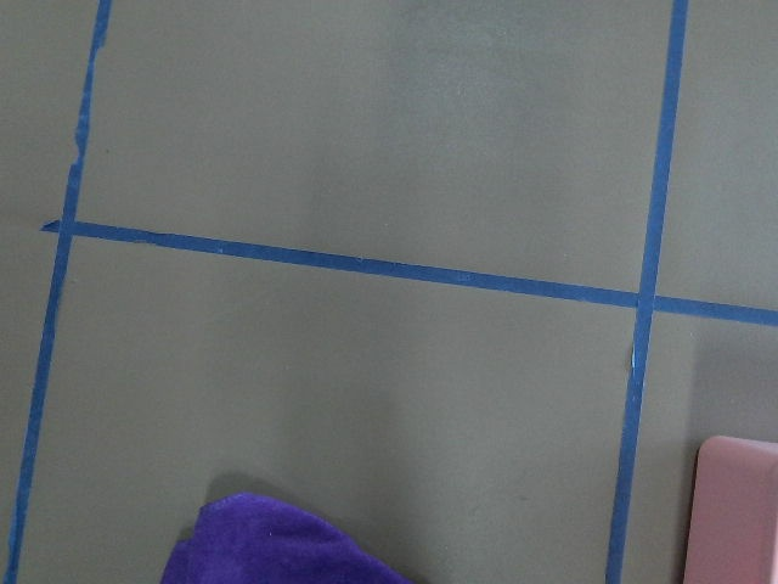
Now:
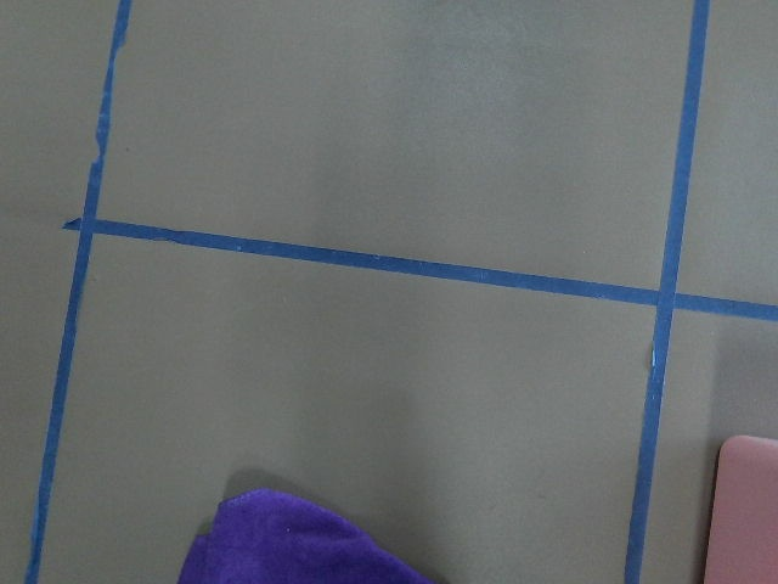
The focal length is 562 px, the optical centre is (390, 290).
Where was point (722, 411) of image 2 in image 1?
[701, 412]
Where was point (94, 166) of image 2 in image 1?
[73, 167]
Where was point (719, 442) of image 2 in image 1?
[697, 443]
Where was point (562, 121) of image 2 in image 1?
[543, 124]
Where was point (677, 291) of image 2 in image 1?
[657, 293]
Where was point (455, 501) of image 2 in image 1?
[437, 504]
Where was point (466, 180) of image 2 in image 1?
[448, 183]
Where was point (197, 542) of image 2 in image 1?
[178, 547]
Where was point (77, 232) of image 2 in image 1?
[55, 235]
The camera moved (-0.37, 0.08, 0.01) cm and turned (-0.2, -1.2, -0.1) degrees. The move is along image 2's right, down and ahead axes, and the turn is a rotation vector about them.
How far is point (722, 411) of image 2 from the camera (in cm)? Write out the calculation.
Match in image 1: (701, 412)
Lens distortion: small
With the camera's turn undone = (701, 412) rotated by (0.2, 1.2, 0.1) degrees = (716, 412)
Parallax in x = 716 − 722 = -6 px, too small to triangulate
Depth by eye ≈ 36.2 cm
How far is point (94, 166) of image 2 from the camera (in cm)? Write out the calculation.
Match in image 1: (73, 167)
Lens distortion: small
With the camera's turn undone = (73, 167) rotated by (0.2, 1.2, 0.1) degrees = (88, 166)
Parallax in x = 88 − 94 = -6 px, too small to triangulate
Depth by eye ≈ 40.7 cm
